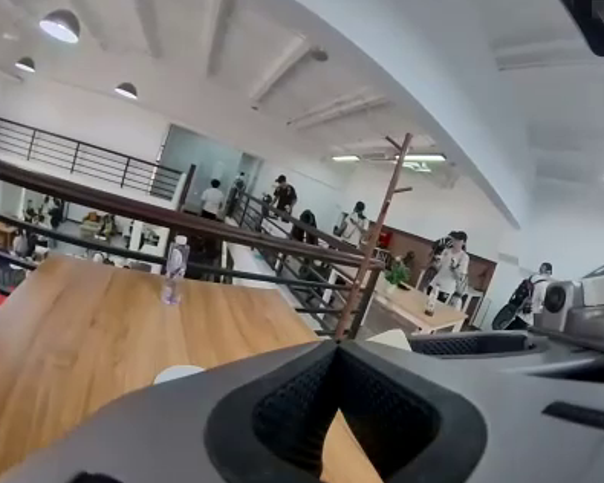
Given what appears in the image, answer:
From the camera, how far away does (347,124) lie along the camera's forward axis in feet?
15.884

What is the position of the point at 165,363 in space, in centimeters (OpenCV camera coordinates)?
(-33.5, 29.2, 50.2)

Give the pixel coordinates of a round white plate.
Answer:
(178, 373)

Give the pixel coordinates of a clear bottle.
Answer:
(173, 269)

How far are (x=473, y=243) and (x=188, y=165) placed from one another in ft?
23.581

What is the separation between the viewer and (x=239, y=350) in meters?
0.648

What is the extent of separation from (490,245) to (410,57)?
3.847 metres

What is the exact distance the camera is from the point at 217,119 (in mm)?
5516

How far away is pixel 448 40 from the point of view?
1238 mm

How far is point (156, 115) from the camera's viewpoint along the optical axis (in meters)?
4.943

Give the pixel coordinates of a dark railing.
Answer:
(86, 194)

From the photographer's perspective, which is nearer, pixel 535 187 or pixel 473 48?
pixel 473 48

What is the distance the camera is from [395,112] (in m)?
3.586

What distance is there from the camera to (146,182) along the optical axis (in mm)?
5420

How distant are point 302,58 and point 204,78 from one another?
311.0 centimetres

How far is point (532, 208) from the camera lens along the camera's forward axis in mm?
2827

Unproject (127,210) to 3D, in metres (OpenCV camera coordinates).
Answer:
(-0.733, -0.121, 0.873)

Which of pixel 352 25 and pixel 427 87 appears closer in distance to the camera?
pixel 352 25

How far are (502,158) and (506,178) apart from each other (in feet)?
1.048

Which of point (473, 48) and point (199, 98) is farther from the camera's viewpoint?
point (199, 98)
